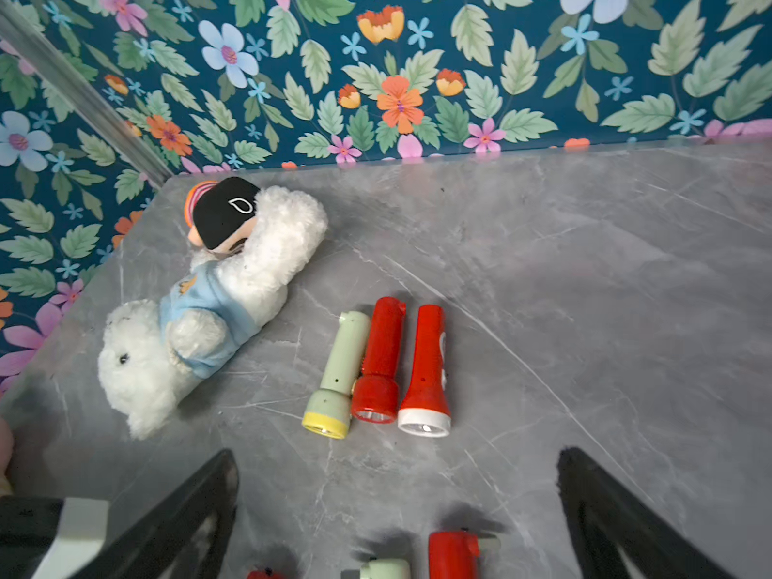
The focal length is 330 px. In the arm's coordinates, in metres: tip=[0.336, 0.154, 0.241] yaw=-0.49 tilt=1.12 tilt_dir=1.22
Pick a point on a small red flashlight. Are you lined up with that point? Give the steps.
Small red flashlight: at (454, 547)
Spot straight below the gripper: (466, 516)
Offset right in the image: about -0.008 m
Offset up in the image: about -0.019 m
Image right, in the arm's axes = (cos(yaw), sin(yaw)) = (cos(-0.49), sin(-0.49)) = (0.882, -0.471)
Image up, in the arm's axes = (-sin(yaw), cos(yaw)) = (0.471, 0.882)
Move = offset right * image right + offset up * image up = -0.008 * (0.882, -0.471) + (-0.019) * (0.471, 0.882) = (-0.016, -0.013) m
New position = tip + move = (0.336, 0.154) + (-0.016, -0.013) = (0.320, 0.141) m
Length of the move = sqrt((-0.016)^2 + (-0.013)^2) = 0.021 m
Lined up (within 0.02 m)? 0.021 >= 0.02, so no
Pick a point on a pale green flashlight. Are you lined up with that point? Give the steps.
Pale green flashlight: at (325, 420)
Spot straight below the gripper: (466, 516)
Offset right in the image: about -0.116 m
Offset up in the image: about 0.067 m
Image right, in the arm's axes = (cos(yaw), sin(yaw)) = (cos(-0.49), sin(-0.49)) = (0.882, -0.471)
Image up, in the arm's axes = (-sin(yaw), cos(yaw)) = (0.471, 0.882)
Move = offset right * image right + offset up * image up = -0.116 * (0.882, -0.471) + 0.067 * (0.471, 0.882) = (-0.071, 0.114) m
New position = tip + move = (0.336, 0.154) + (-0.071, 0.114) = (0.265, 0.268) m
Length of the move = sqrt((-0.071)^2 + 0.114^2) = 0.134 m
Lined up (within 0.02 m)? 0.134 >= 0.02, so no
